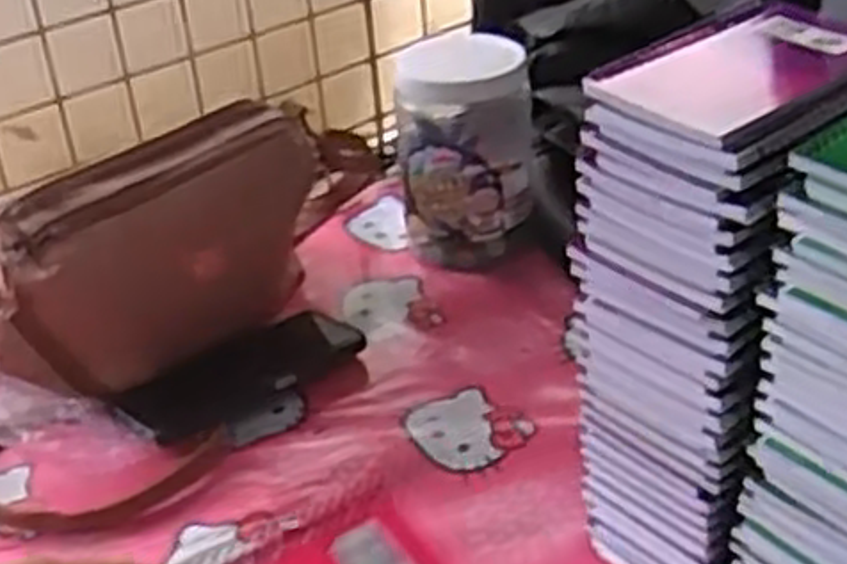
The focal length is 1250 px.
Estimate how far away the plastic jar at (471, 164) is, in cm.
94.8
